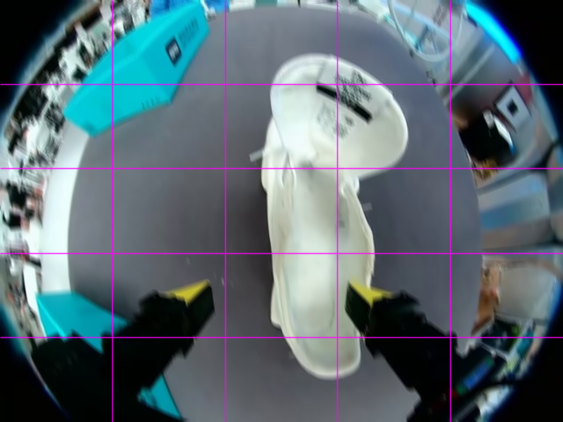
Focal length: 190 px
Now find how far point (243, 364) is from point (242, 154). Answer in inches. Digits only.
11.6
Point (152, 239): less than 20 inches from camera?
yep
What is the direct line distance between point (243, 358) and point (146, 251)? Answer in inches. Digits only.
8.1
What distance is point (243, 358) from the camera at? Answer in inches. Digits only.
7.7
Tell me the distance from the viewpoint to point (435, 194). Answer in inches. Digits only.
9.1
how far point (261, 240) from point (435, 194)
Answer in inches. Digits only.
11.6
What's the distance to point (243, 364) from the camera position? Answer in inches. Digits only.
7.6
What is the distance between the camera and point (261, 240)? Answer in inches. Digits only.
8.8
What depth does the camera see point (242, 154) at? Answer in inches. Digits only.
9.6
